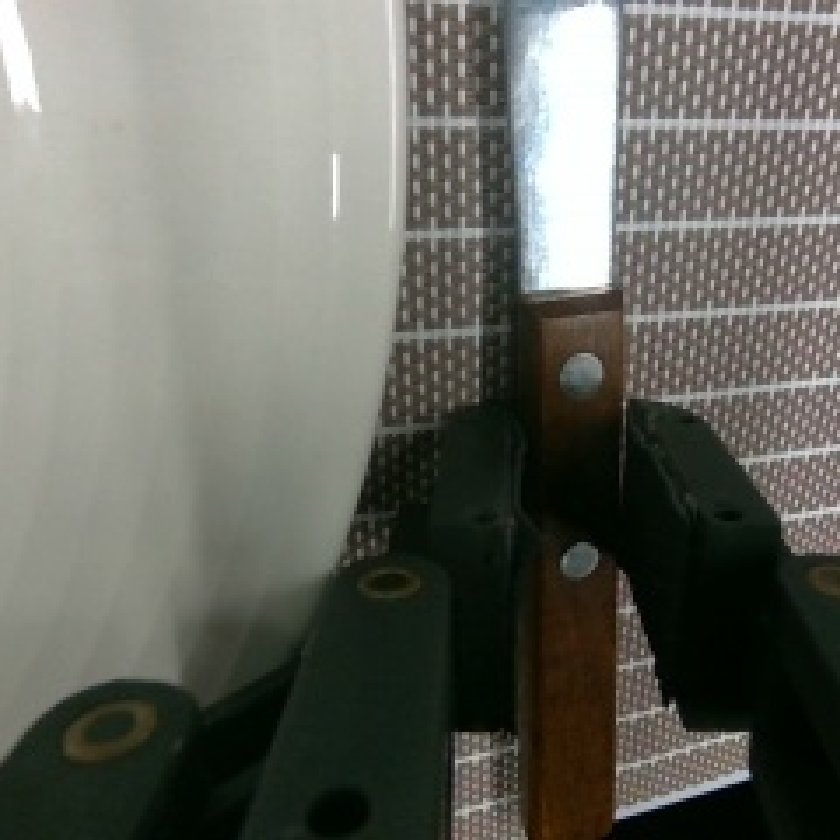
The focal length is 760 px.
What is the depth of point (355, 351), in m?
0.059
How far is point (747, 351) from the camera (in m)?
0.114
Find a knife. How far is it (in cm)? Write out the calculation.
Pixel: (572, 481)
Endpoints: (527, 420), (621, 419)
Size in pixels = √((621 - 527)² + (420 - 419)²) = 94 px
Physical size ≈ 1.1 cm
Distance from the camera = focal length · physical size / size in pixels = 760 · 1.1 / 94 = 8.9 cm
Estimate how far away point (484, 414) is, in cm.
8.9
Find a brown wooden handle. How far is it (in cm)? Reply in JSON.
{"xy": [568, 323], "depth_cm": 7.7}
